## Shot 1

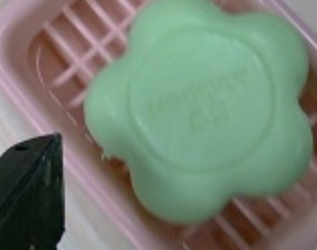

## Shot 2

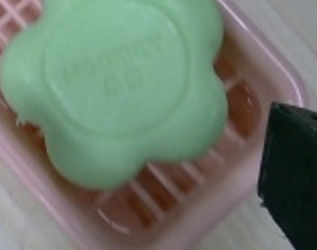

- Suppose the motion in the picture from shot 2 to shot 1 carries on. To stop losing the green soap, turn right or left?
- Right.
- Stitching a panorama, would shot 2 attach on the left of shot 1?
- No.
